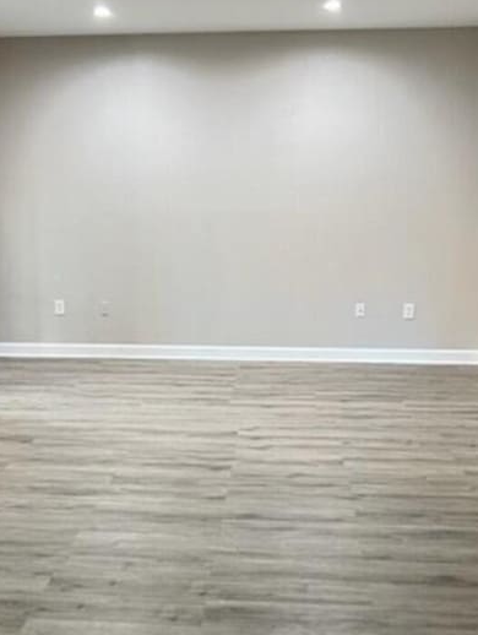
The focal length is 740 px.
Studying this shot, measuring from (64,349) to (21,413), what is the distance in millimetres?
1669

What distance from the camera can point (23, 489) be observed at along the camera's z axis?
3565 mm

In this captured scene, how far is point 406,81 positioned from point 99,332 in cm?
324

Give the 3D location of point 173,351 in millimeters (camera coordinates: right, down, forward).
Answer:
(-568, 293, 6377)

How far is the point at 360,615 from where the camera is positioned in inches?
99.4

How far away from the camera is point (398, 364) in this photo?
20.4 ft

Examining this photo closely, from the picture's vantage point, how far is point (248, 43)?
596cm

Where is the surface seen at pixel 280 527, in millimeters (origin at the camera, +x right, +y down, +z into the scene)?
(176, 906, 3185)

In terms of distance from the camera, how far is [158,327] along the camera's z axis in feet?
20.8

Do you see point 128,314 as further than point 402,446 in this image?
Yes

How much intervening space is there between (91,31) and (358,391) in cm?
346

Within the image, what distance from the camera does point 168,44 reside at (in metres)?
5.99

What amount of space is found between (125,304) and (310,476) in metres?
3.02

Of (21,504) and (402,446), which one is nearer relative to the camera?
(21,504)

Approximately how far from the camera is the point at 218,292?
20.6ft

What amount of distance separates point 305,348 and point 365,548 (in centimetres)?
337

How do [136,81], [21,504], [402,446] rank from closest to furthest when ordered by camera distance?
[21,504] → [402,446] → [136,81]

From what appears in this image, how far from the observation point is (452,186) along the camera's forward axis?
6.05 m

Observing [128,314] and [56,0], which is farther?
[128,314]

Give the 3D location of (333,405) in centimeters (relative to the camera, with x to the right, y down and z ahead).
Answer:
(64, 60, 506)

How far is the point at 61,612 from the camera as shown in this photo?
2.51 metres

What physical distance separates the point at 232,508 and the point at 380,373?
9.32ft

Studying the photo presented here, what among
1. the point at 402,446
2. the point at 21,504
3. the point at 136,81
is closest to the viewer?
the point at 21,504
